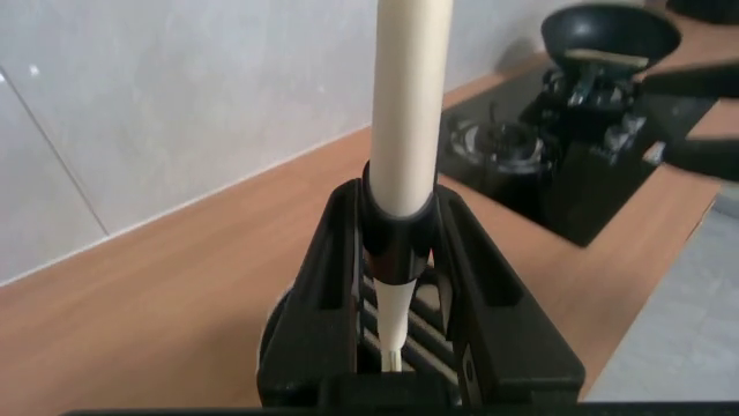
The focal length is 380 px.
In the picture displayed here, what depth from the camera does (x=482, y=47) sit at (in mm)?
1002

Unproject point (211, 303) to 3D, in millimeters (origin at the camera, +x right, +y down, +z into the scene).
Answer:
(-195, 114, 465)

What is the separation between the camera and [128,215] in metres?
0.569

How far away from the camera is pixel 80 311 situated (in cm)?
44.9

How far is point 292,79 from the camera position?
64.5 centimetres

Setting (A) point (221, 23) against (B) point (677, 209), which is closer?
(A) point (221, 23)

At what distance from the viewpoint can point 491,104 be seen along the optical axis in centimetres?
91.5

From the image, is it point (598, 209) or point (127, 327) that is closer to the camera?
point (127, 327)

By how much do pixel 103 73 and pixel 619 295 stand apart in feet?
2.398

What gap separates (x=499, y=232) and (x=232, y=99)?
47.1cm

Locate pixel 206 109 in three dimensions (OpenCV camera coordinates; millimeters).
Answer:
(-248, -158, 568)

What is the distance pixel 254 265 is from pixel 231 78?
29.0 centimetres

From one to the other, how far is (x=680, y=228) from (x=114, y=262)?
886mm

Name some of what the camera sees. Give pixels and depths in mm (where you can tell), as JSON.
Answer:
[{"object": "handle", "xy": [410, 104]}, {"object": "black pan", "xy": [612, 35], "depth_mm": 904}]

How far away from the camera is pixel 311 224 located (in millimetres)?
588

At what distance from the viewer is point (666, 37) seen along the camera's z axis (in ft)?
2.699

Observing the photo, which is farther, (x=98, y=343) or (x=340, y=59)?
(x=340, y=59)

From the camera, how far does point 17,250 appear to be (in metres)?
0.490
